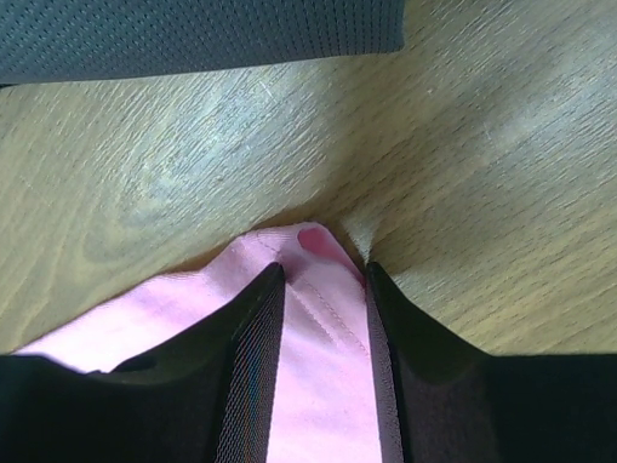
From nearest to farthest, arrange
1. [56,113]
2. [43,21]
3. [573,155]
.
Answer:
[43,21] → [573,155] → [56,113]

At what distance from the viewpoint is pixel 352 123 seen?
0.420 ft

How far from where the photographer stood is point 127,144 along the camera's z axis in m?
0.144

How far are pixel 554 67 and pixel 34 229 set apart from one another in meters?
0.168

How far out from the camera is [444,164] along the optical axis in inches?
5.08

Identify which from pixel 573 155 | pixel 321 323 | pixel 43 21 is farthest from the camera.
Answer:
pixel 321 323

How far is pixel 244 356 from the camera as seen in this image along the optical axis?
9.1cm

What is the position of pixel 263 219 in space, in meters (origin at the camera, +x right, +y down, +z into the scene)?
(-0.014, -0.004, 0.149)

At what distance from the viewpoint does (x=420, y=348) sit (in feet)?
0.268

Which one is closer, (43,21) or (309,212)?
(43,21)

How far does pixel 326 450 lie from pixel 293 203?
0.114m

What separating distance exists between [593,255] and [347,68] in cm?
9.0

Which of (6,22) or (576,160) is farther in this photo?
(576,160)

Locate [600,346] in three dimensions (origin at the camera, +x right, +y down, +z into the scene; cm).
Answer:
(9.5, 3.8, 15.0)

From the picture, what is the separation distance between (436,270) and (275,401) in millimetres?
86

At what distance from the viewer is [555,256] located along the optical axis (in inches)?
5.38

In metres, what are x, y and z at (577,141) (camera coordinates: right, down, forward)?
(0.071, -0.024, 0.119)

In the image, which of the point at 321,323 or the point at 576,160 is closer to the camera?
the point at 576,160

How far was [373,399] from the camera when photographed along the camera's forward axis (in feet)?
0.588

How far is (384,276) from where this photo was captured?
130 mm

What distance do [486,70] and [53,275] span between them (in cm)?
15.9

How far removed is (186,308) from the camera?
0.172 m
